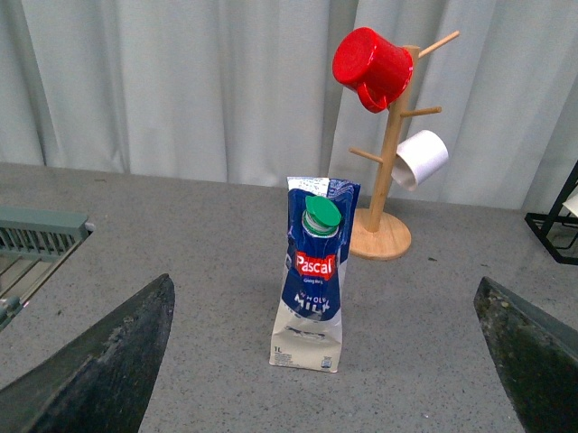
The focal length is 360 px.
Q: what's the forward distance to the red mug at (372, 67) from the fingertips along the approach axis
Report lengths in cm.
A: 35.0 cm
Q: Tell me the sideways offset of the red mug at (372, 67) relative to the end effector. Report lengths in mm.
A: 82 mm right
